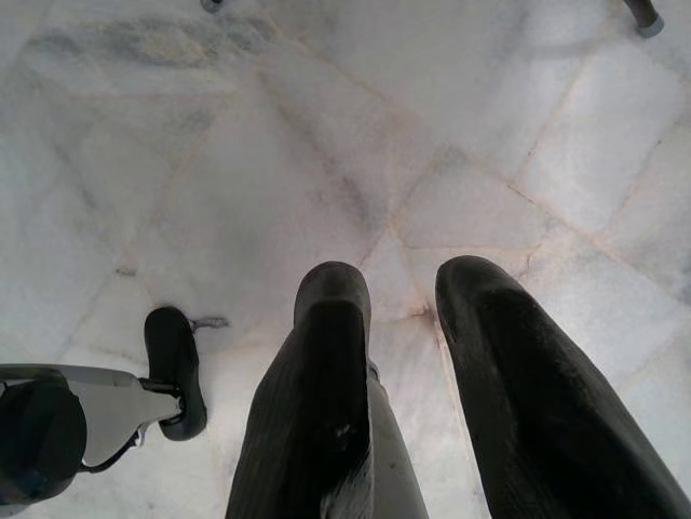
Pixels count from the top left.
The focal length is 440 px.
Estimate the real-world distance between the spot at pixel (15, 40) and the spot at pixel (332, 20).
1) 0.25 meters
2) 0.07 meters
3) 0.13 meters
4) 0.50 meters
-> 4
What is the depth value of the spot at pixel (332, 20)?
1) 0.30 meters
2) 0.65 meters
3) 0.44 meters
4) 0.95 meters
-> 2
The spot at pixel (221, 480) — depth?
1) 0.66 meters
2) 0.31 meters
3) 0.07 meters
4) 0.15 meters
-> 1
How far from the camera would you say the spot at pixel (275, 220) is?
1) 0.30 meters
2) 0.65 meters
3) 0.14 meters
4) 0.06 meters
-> 2
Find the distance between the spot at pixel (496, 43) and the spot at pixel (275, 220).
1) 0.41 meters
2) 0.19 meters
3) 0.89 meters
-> 1
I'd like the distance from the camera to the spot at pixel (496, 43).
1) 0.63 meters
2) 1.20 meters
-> 1
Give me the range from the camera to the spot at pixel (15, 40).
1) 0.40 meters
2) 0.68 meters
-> 2
